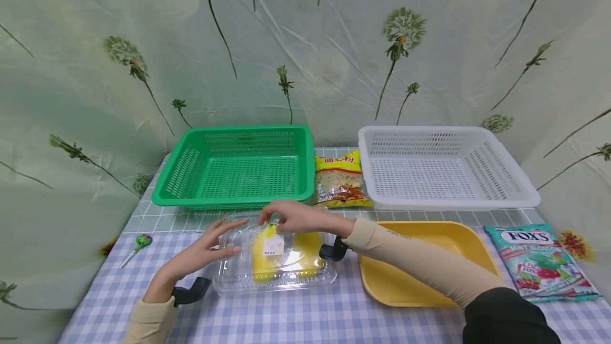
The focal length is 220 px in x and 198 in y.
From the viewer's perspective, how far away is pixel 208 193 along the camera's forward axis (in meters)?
0.59

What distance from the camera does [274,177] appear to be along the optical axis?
0.63 m

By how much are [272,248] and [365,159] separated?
12.09 inches

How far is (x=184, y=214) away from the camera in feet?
1.83

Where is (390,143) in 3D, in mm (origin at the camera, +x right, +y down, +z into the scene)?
(233, -92, 639)

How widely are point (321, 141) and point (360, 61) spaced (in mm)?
278

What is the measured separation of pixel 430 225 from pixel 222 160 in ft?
1.87

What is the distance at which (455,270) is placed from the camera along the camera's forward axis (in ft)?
0.98

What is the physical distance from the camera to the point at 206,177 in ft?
2.04

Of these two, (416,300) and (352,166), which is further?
(352,166)

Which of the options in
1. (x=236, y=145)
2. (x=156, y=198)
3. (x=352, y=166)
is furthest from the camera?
(x=236, y=145)

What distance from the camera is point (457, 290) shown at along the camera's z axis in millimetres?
284

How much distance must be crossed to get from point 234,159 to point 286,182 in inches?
7.46

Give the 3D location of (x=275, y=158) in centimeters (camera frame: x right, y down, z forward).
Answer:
(-10.1, -4.8, 67.8)

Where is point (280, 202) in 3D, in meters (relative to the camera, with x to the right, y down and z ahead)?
(-0.049, 0.060, 0.394)

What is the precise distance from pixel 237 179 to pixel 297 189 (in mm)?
178

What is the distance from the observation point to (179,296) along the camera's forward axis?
0.36 metres

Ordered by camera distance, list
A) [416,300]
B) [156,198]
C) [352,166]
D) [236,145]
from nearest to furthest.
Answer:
[416,300] → [156,198] → [352,166] → [236,145]

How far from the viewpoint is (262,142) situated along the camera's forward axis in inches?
29.27

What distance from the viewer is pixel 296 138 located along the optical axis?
63.2 centimetres

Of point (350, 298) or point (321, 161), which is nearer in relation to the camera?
point (350, 298)

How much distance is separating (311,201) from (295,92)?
311 millimetres

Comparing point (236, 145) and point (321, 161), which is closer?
point (321, 161)
